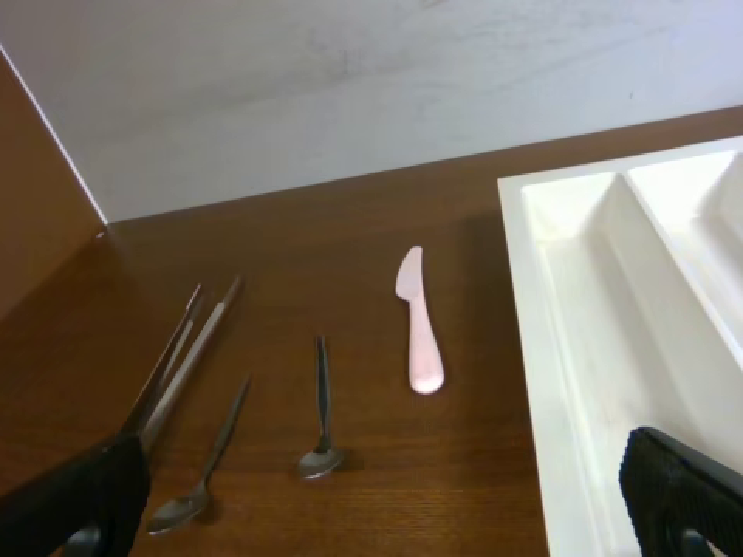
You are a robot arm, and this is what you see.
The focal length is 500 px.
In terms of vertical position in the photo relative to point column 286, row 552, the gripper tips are further up.
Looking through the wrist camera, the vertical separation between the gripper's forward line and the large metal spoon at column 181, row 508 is 16.8 cm down.
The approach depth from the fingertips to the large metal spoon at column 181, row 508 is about 12.6 cm.
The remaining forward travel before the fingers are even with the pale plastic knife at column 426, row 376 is 18.5 cm.
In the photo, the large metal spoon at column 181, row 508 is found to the left of the gripper.
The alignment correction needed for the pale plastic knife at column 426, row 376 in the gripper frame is 2.4 cm to the right and 12.1 cm down.
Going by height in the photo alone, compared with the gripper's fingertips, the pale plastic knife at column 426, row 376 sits higher.
